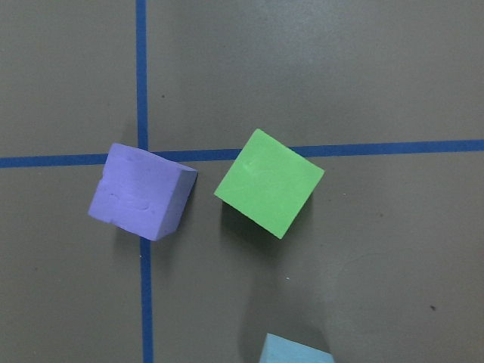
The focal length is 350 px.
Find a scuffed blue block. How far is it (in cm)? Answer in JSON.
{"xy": [144, 189], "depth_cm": 26.9}
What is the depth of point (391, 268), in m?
0.31
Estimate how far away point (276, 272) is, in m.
0.32
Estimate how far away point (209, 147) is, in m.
0.32
